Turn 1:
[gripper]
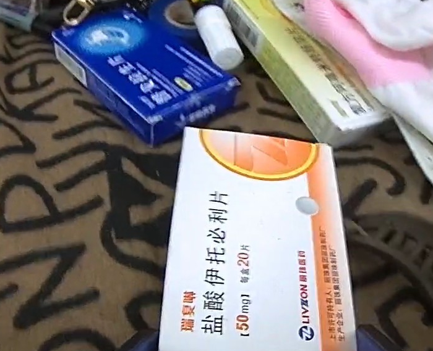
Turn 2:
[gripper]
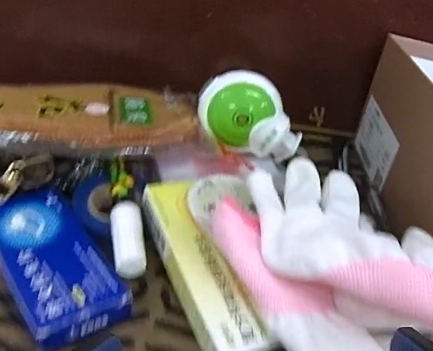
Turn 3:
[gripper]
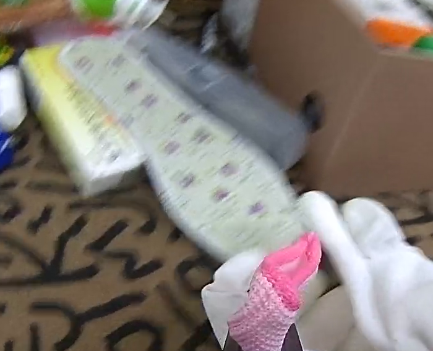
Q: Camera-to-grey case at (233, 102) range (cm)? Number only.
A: 29.8
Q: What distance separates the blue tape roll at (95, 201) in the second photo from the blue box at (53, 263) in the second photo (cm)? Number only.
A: 6.0
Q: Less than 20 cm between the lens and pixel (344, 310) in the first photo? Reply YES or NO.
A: YES.
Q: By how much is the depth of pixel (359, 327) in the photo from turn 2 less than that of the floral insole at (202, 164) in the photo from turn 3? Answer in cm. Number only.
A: 5.7
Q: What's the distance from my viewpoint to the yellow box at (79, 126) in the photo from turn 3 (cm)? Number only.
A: 26.9
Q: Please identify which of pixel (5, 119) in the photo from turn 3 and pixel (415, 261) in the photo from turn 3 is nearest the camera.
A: pixel (415, 261) in the photo from turn 3
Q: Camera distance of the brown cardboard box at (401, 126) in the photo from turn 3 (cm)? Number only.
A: 26.6
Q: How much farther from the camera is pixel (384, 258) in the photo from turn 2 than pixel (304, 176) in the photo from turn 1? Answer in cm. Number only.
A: 3.0
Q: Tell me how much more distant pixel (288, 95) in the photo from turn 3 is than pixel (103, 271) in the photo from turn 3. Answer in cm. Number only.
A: 10.4
